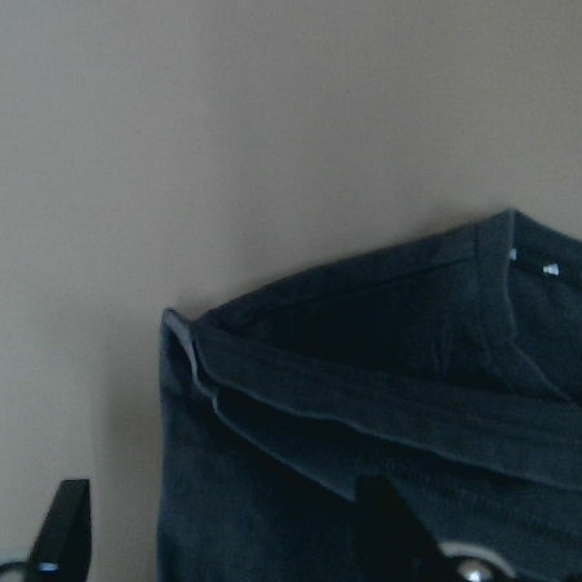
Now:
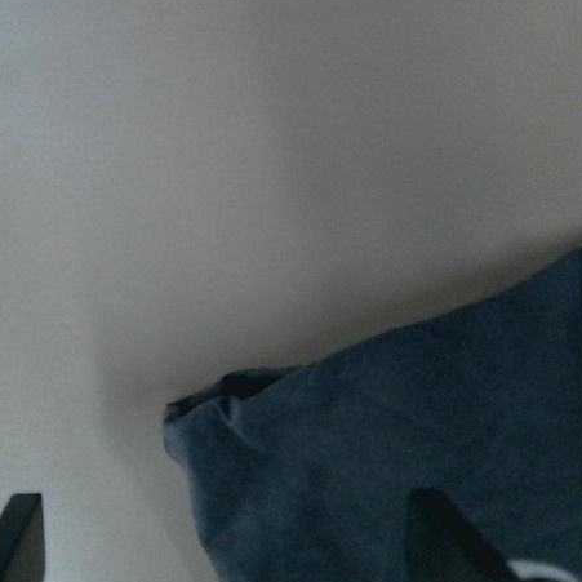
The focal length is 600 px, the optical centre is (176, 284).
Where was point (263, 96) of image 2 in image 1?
out of view
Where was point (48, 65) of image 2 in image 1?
out of view
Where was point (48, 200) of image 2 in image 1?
out of view
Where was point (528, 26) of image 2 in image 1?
out of view
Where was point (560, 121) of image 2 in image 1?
out of view
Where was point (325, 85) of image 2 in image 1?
out of view
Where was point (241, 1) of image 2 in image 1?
out of view
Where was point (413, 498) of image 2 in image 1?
on the gripper
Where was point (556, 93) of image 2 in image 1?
out of view
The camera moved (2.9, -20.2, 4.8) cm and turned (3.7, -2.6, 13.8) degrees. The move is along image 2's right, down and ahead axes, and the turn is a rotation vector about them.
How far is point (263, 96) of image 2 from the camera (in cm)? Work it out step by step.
Match in image 1: out of view, so can't triangulate
Depth ≈ 27.8 cm
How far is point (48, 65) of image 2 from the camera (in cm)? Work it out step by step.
Match in image 1: out of view, so can't triangulate
Depth ≈ 28.3 cm
